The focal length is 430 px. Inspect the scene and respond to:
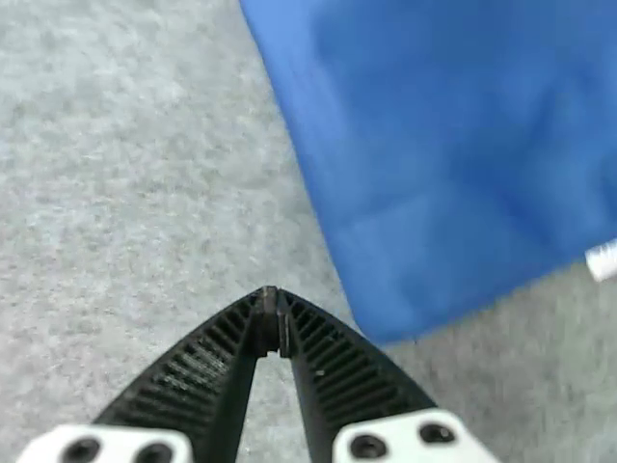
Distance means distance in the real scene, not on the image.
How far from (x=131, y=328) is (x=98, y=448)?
3.98 inches

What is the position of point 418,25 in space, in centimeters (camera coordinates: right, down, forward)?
(4.1, -7.5, 15.9)

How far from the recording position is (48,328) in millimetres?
164

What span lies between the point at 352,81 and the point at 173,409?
12.2 cm

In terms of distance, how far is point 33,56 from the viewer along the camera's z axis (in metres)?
0.155

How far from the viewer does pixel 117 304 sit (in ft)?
0.542

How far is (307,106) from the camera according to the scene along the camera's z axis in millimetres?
156

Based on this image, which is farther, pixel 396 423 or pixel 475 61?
pixel 475 61

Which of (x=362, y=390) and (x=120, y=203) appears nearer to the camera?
(x=362, y=390)

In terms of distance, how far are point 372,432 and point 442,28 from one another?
14.3 centimetres

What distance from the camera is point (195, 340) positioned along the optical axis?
0.101m

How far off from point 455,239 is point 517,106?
0.055 metres

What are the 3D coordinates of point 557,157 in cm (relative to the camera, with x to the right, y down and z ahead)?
(9.5, -2.8, 16.6)

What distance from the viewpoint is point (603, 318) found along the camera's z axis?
0.182 m

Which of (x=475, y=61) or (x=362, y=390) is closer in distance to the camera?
(x=362, y=390)

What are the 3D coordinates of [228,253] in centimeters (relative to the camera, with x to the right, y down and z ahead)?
(-3.0, 0.8, 16.8)

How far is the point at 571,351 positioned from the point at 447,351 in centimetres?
5.3

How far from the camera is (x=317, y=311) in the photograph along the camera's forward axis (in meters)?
0.112

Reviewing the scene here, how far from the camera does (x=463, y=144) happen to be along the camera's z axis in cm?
16.2

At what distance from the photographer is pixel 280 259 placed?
170 mm

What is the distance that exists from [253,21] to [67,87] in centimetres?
7.1
